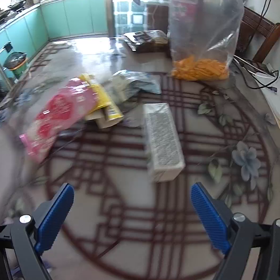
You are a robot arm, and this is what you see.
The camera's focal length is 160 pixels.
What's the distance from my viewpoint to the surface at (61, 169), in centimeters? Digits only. 24.6
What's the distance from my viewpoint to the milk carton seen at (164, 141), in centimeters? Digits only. 21.7
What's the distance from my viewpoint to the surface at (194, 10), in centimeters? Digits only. 25.5
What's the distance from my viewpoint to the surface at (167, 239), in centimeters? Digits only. 19.7
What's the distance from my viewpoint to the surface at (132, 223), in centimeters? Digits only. 20.9
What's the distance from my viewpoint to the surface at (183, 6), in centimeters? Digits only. 24.9
